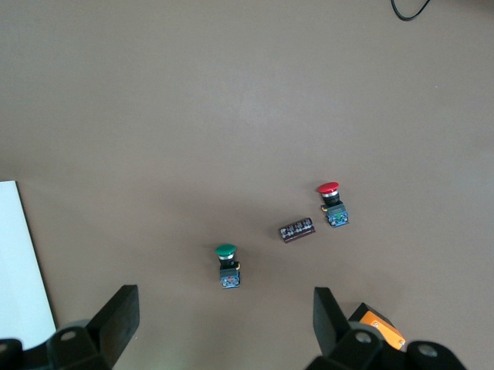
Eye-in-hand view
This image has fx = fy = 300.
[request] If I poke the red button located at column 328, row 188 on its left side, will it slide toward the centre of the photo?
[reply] No.
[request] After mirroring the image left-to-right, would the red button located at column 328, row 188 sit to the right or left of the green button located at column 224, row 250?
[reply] Left.
